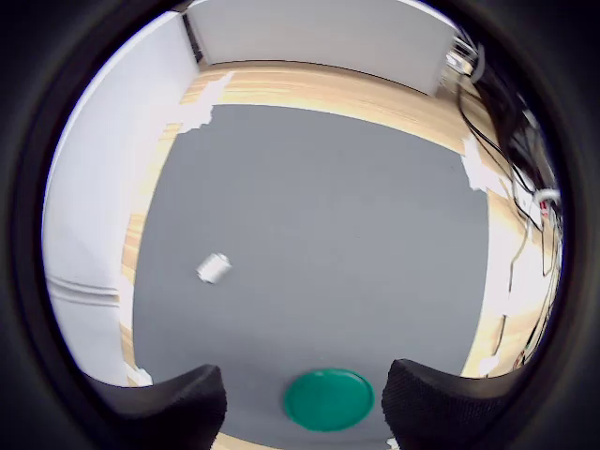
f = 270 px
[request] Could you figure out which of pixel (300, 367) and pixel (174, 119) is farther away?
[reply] pixel (174, 119)
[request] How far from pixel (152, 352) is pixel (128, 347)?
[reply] about 0.051 m
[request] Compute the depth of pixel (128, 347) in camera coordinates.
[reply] about 0.216 m
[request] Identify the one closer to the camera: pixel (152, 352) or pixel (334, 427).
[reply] pixel (334, 427)
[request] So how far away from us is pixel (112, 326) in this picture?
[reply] about 0.203 m
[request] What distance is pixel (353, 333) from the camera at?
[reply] about 0.217 m
